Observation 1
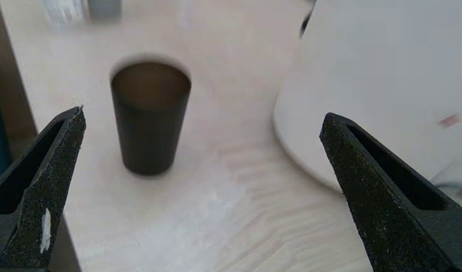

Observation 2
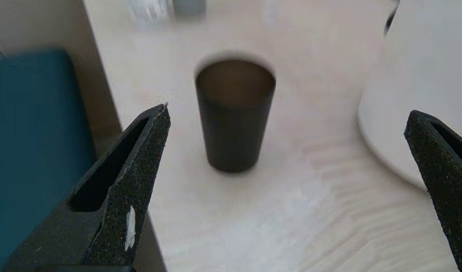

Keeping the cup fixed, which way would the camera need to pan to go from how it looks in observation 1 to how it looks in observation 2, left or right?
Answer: left
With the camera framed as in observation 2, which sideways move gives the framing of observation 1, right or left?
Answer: right
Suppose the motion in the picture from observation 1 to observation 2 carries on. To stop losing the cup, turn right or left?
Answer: right
